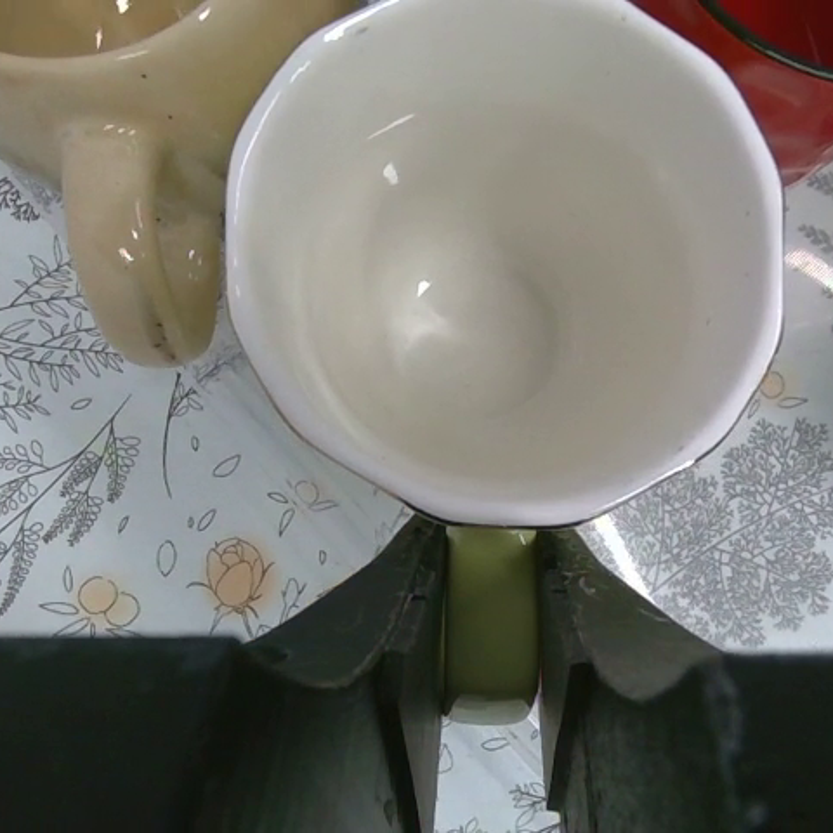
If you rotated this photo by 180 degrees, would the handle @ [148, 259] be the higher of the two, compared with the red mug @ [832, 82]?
Yes
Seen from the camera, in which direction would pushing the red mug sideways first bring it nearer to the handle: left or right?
Left
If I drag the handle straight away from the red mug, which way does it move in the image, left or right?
Left
